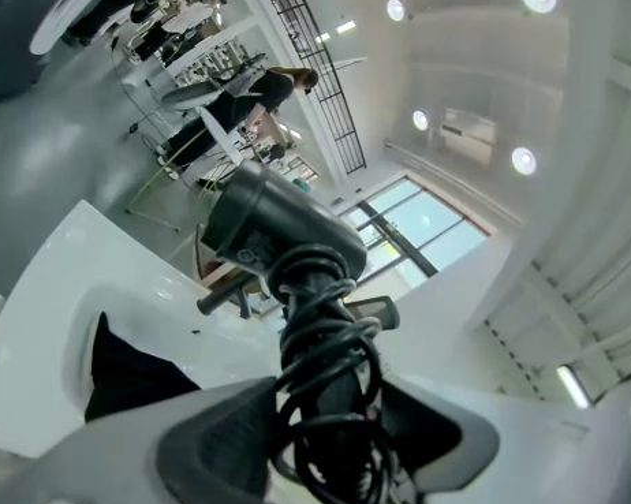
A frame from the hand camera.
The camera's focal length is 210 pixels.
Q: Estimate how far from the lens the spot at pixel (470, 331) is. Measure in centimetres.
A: The depth is 292 centimetres.
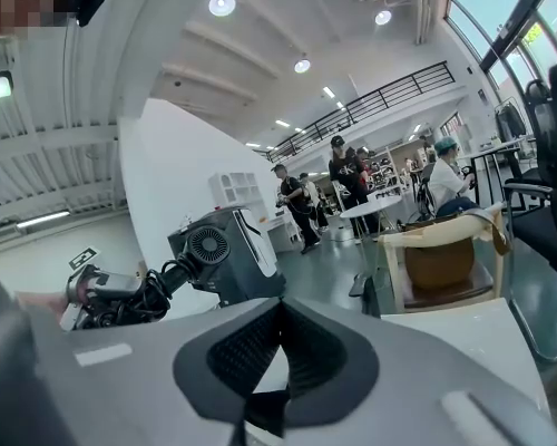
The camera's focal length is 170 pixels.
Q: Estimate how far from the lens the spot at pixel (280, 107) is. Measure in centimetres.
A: The depth is 613 centimetres.
